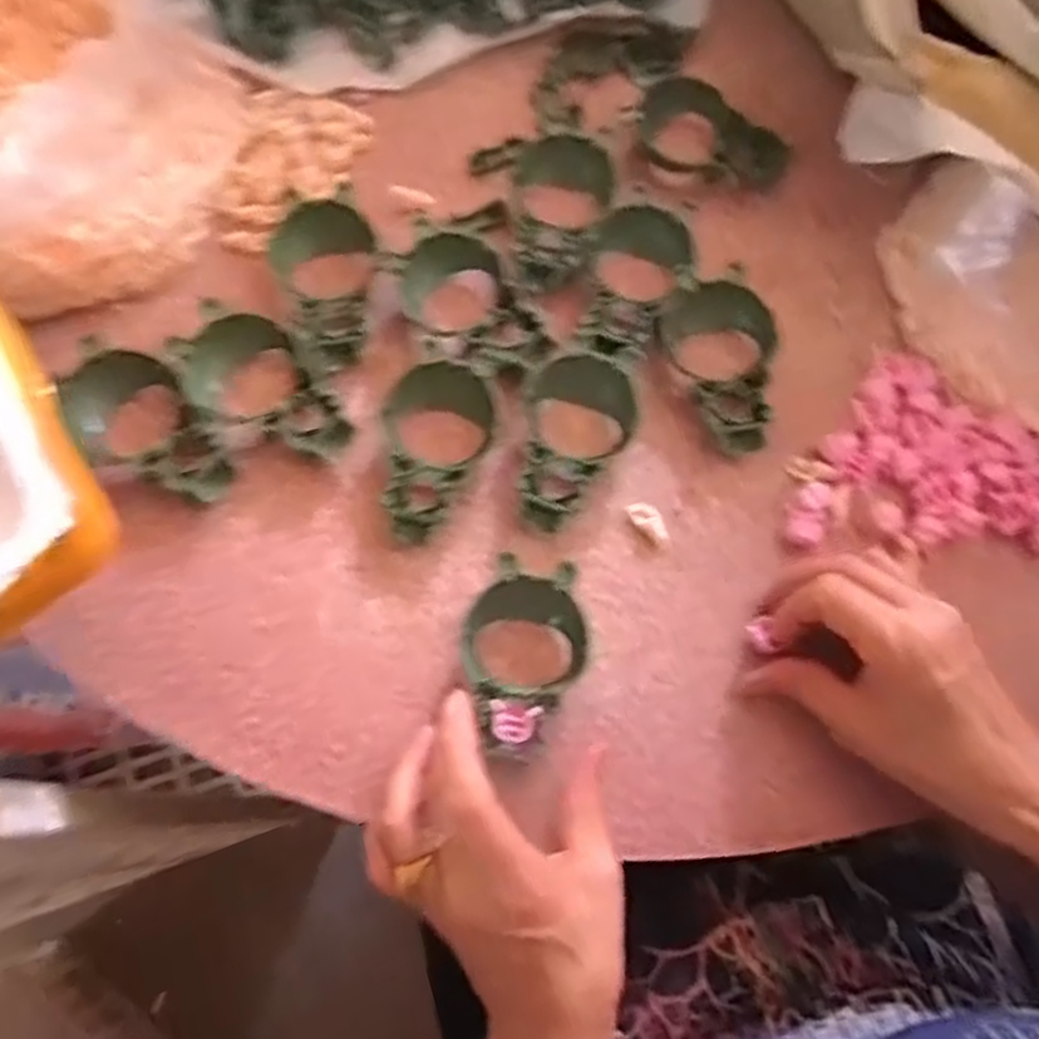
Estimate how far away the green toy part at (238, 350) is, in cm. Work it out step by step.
Endpoints: (212, 301), (312, 456)
True size ≈ 9.5 cm
Size in pixels = √((312 − 212)² + (456 − 301)²) = 184 px
Focal length ≈ 880 px
Depth = focal length × true size / size in pixels = 880 × 9.5 / 184 = 45.4 cm
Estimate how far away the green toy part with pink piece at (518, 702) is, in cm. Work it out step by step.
Endpoints: (560, 564), (526, 755)
True size ≈ 9.1 cm
Size in pixels = √((560 − 526)² + (755 − 564)²) = 194 px
Depth = focal length × true size / size in pixels = 880 × 9.1 / 194 = 41.3 cm
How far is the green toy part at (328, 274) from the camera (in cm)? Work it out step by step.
Endpoints: (291, 209), (355, 364)
True size ≈ 9.0 cm
Size in pixels = √((355 − 291)² + (364 − 209)²) = 168 px
Depth = focal length × true size / size in pixels = 880 × 9.0 / 168 = 47.1 cm
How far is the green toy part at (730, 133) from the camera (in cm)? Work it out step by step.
Endpoints: (637, 121), (790, 154)
True size ≈ 9.2 cm
Size in pixels = √((790 − 637)² + (154 − 121)²) = 157 px
Depth = focal length × true size / size in pixels = 880 × 9.2 / 157 = 51.6 cm
